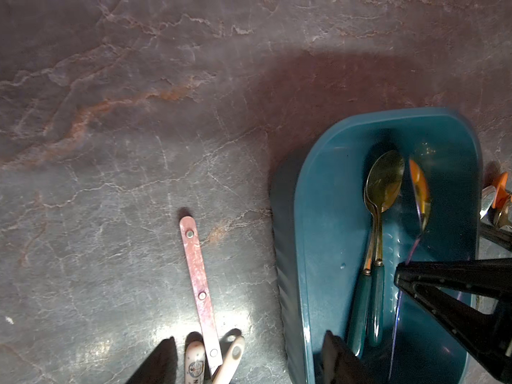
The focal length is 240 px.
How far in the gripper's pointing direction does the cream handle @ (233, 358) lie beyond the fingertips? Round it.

0.06 m

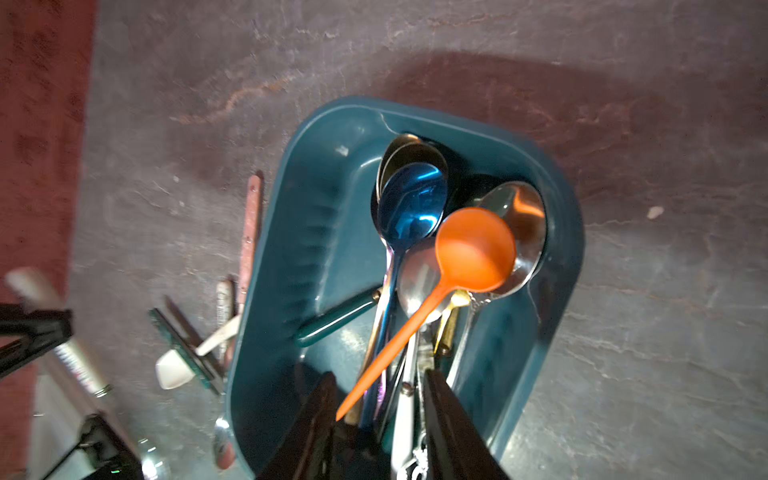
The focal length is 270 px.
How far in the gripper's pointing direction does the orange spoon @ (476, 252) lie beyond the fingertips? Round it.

0.05 m

